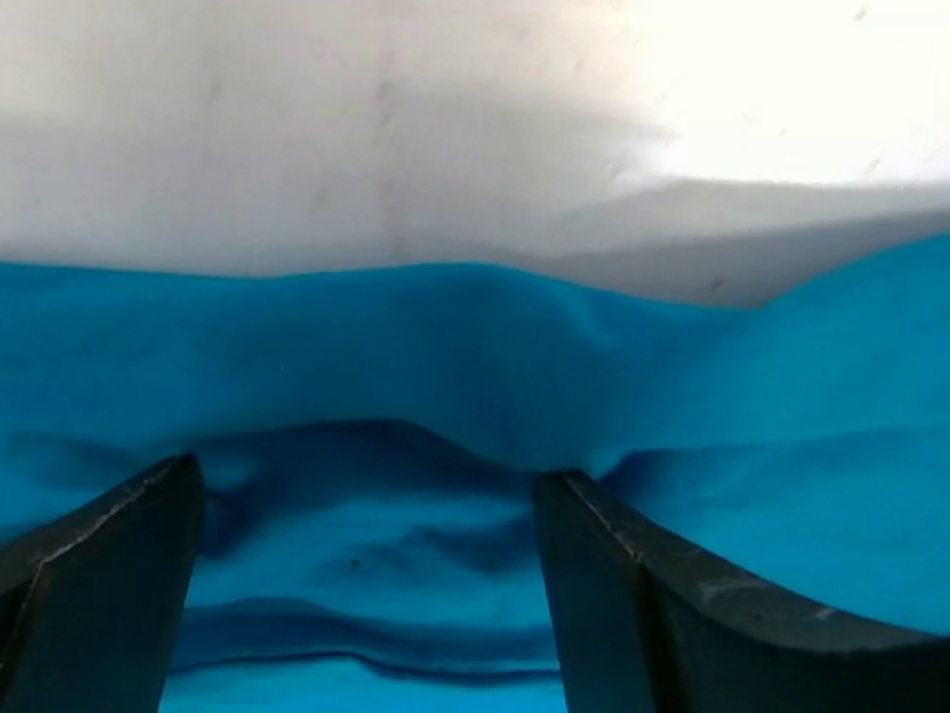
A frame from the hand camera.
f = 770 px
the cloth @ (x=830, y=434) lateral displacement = right 0.080 meters
